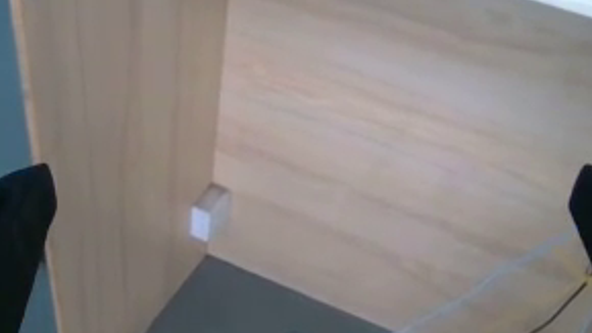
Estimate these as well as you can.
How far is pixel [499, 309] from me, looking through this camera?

It's roughly 1.284 metres from the lens.

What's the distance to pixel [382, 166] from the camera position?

Close to 1.213 metres.

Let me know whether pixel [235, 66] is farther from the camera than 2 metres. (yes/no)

No.

